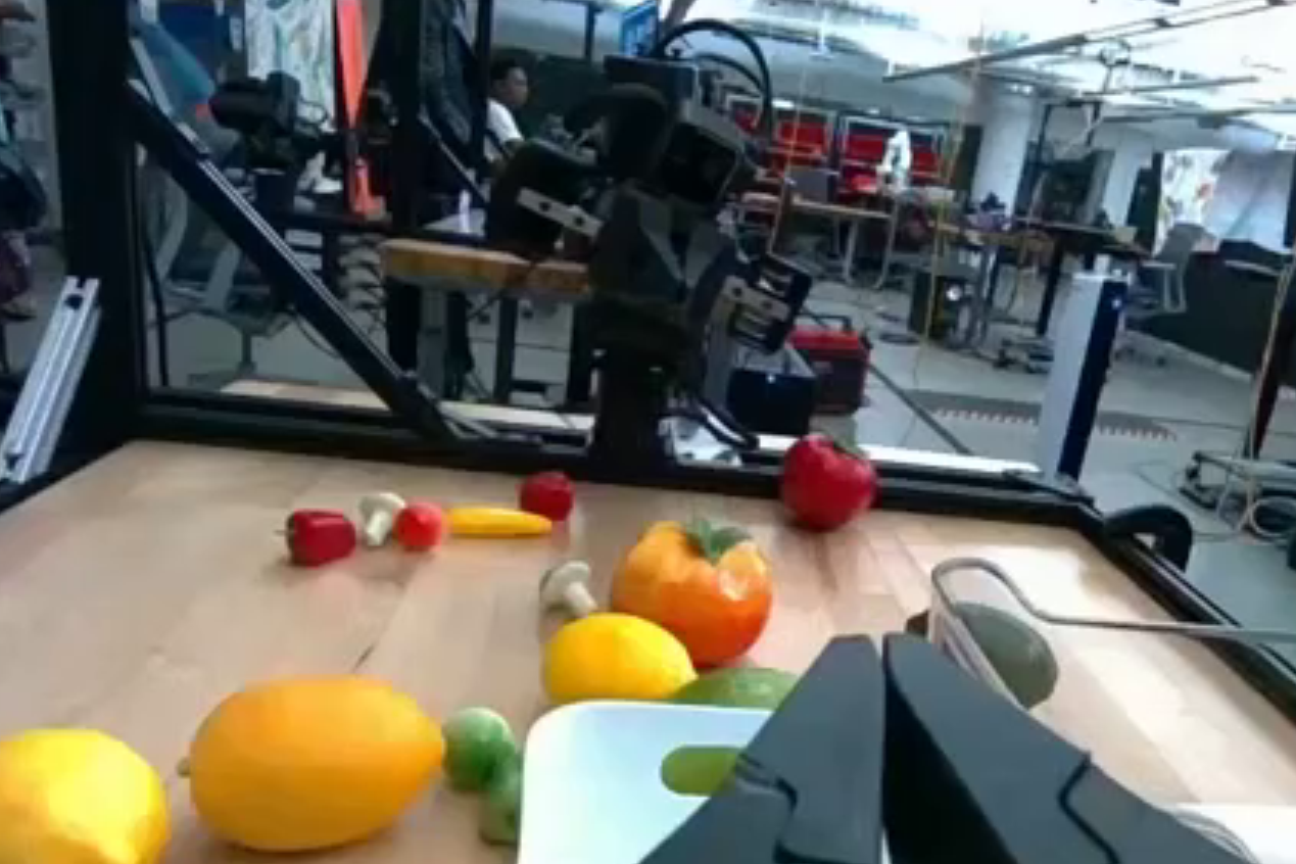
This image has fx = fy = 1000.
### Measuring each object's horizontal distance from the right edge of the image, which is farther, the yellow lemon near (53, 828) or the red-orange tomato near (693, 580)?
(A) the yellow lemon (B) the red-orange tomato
A

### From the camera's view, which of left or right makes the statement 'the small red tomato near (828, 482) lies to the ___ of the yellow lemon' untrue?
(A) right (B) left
B

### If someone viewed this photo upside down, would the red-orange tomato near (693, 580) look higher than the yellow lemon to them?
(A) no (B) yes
A

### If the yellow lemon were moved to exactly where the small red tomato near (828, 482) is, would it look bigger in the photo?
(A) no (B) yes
A

